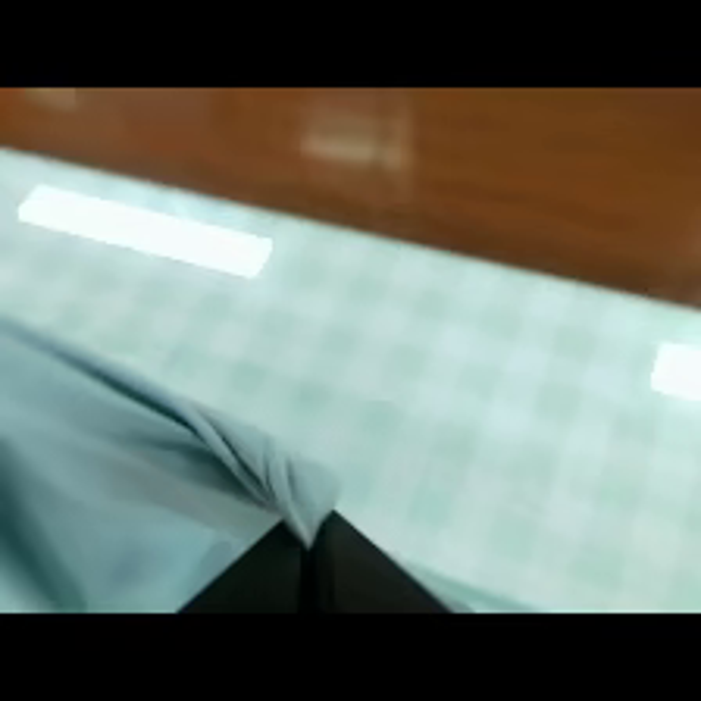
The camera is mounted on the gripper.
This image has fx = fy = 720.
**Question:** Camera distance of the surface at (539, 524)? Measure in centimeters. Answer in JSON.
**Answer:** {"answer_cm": 67.2}

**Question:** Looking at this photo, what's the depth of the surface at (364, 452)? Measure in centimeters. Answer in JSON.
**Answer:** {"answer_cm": 73.0}

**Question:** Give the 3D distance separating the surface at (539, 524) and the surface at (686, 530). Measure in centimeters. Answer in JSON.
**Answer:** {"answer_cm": 12.7}

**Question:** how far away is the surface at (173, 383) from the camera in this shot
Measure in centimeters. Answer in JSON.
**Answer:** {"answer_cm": 79.4}

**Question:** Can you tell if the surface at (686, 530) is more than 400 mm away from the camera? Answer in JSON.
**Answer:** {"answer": true}

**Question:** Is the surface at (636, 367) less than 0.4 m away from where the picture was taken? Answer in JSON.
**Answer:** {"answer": false}

